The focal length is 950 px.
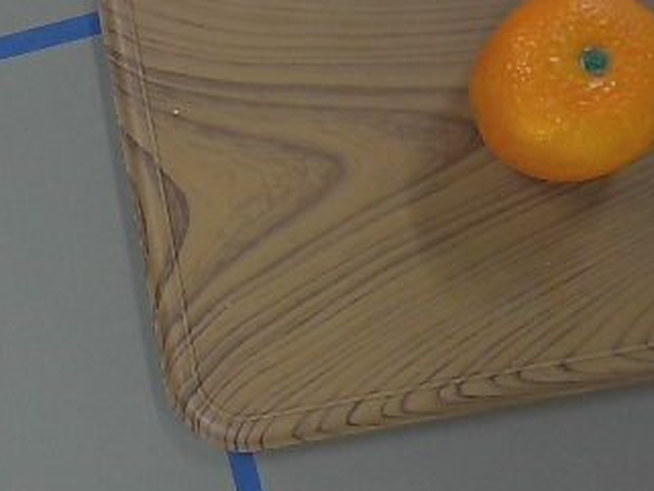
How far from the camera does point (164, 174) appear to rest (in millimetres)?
375

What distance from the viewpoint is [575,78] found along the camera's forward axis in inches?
13.26

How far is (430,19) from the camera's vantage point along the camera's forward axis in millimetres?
388

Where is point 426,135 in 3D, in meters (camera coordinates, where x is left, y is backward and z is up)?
(-0.039, -0.383, 0.044)

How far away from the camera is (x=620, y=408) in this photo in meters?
0.39

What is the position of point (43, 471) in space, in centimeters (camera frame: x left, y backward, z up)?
(11.3, -37.3, -9.1)

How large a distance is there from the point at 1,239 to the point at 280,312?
0.392 ft

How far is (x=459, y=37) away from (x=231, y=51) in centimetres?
9.2

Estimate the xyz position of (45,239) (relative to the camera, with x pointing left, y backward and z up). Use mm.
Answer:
(116, -381, 2)

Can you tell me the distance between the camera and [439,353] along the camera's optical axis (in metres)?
0.38

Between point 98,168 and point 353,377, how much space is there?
0.439ft

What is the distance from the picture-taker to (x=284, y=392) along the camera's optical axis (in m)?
0.37

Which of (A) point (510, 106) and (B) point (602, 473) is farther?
(B) point (602, 473)

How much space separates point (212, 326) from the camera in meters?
0.37

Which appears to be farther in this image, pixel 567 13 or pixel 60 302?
pixel 60 302

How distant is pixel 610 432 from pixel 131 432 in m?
0.19

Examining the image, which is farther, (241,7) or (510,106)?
(241,7)

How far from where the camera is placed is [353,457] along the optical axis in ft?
1.25

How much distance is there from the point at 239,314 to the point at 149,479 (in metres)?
0.07

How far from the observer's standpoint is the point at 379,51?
385mm

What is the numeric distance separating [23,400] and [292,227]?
0.13 m
